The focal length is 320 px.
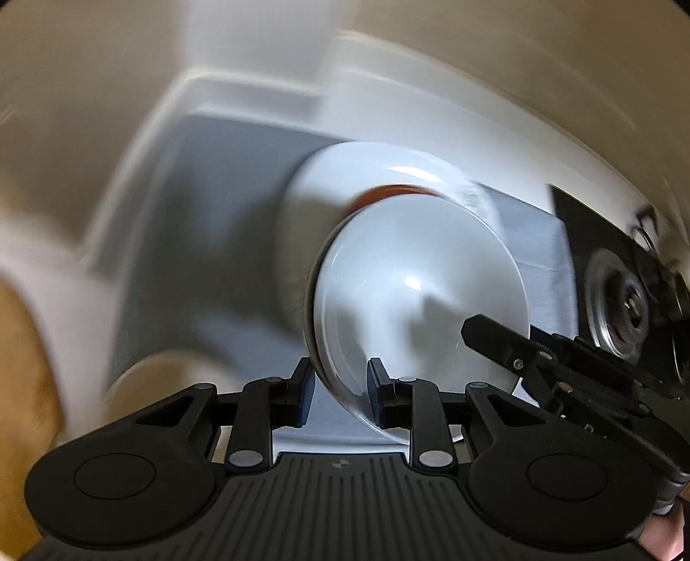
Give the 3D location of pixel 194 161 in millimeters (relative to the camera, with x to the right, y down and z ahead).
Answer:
(-142, -125, 275)

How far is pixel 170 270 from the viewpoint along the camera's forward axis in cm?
24.9

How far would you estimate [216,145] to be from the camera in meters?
0.284

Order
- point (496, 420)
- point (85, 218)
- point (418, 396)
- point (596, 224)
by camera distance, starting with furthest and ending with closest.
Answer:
point (596, 224), point (85, 218), point (418, 396), point (496, 420)

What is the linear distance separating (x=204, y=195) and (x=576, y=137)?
1.865ft

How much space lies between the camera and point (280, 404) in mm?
99

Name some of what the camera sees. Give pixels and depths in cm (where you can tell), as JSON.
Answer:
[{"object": "grey mat", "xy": [207, 206], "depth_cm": 26.9}, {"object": "white bowl", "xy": [413, 302], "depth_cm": 18.1}, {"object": "orange-brown dish", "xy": [387, 194]}, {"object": "white plate", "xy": [327, 189], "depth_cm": 27.6}]

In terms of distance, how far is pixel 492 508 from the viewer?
0.044 m

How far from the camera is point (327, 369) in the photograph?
0.134m

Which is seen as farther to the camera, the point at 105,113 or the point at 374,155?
the point at 374,155

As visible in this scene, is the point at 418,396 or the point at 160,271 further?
the point at 160,271

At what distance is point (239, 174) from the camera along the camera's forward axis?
11.14 inches

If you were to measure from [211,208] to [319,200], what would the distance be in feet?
0.322

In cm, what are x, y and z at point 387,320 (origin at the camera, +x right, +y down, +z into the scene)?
(2.5, 1.6, 17.5)

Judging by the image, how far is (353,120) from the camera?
13.45 inches

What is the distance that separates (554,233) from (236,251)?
397 mm

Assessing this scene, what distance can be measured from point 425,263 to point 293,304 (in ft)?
0.419

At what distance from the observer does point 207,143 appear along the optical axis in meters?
0.282
